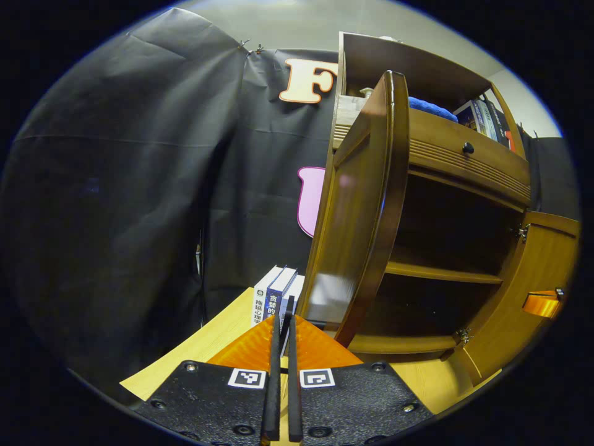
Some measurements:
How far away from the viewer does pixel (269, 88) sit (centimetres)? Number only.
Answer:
58.3
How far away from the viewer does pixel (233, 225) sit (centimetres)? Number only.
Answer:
64.0
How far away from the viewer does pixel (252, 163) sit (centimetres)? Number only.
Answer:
62.4
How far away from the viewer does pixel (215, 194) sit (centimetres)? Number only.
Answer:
61.4
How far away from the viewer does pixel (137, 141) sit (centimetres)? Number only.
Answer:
34.2
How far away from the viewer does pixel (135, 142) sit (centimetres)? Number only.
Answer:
33.8
